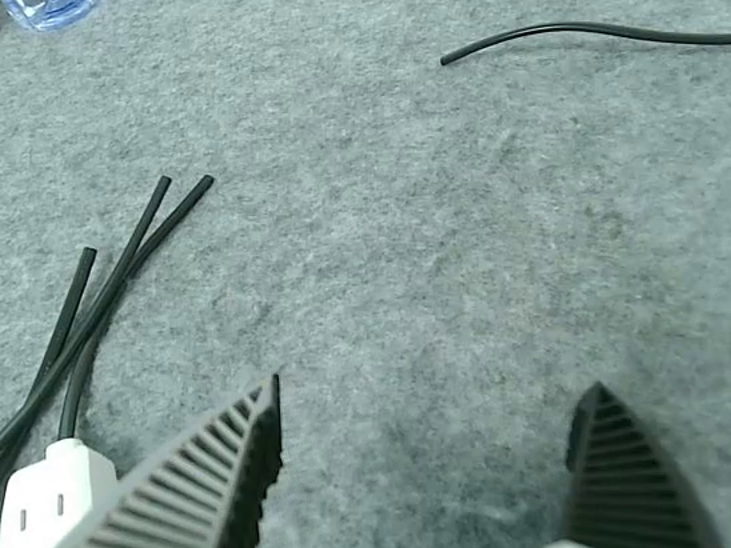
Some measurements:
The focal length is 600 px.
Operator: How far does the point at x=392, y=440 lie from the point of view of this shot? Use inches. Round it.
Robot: 7 in
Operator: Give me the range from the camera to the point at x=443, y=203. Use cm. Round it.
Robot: 22 cm
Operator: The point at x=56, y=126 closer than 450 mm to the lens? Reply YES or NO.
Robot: YES
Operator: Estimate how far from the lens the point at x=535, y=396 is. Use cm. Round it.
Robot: 18 cm
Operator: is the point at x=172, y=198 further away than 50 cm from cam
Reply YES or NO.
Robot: NO
